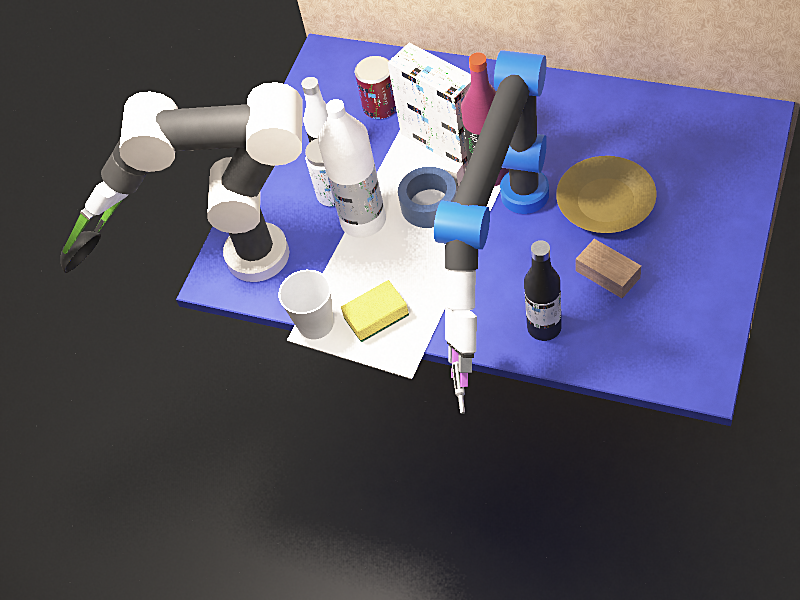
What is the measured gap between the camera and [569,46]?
7.716ft

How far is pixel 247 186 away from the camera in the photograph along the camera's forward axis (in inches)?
79.06

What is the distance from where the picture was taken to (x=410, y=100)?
2233 mm

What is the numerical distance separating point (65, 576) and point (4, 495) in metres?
0.30

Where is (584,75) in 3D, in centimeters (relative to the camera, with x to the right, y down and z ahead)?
(37.1, -45.1, 238.4)

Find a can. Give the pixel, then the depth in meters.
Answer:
(375, 87), 2.308 meters

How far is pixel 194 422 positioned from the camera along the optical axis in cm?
305.9

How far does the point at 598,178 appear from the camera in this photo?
2.23 meters

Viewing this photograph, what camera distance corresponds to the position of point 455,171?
7.329ft

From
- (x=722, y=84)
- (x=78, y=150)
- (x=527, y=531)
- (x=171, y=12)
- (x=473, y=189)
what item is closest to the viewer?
(x=473, y=189)

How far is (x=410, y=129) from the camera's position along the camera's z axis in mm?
2313

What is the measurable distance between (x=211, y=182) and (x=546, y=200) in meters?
0.62

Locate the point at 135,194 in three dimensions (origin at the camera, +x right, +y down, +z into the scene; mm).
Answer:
(-786, -313, 3523)

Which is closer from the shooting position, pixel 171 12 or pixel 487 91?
pixel 487 91

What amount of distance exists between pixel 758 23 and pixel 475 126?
55.4cm

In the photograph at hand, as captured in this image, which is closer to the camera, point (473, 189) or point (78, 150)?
point (473, 189)

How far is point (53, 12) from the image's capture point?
4031 mm

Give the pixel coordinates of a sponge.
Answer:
[375,310]

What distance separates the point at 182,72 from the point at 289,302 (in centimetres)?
192.0
